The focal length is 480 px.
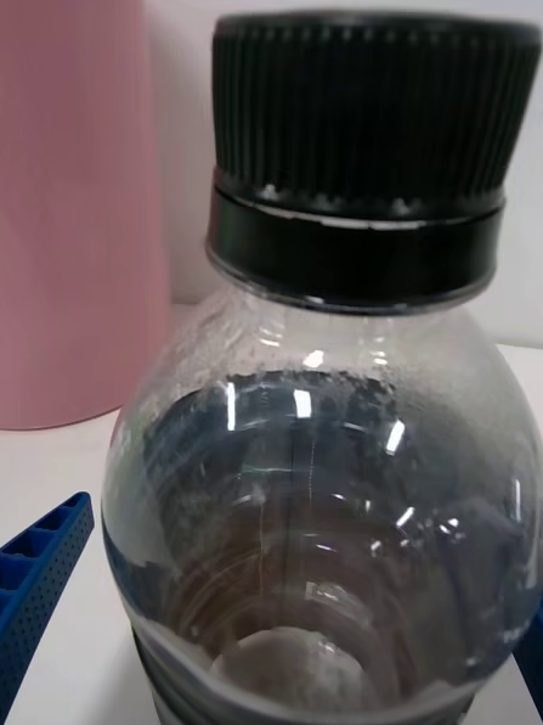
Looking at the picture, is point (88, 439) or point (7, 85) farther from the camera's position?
point (88, 439)

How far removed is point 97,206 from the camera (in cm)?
21.6

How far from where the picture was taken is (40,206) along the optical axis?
0.655ft

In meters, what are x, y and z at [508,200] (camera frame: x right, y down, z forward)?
(0.146, -0.100, 0.294)

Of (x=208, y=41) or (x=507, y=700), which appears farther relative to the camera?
(x=208, y=41)

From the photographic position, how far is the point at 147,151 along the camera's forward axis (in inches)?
9.62

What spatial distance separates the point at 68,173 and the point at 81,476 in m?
0.14

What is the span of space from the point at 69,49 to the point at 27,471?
18.6 cm

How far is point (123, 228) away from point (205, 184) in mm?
109

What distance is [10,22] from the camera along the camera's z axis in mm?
163

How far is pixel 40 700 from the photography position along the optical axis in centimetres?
15.1

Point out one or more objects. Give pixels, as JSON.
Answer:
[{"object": "bottle", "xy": [331, 460]}]

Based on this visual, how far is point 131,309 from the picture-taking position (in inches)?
10.10

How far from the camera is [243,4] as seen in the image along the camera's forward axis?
26.7cm

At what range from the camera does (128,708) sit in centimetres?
15.0

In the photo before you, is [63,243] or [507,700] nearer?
[507,700]

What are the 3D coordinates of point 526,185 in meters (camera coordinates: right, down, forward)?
(0.154, -0.107, 0.288)
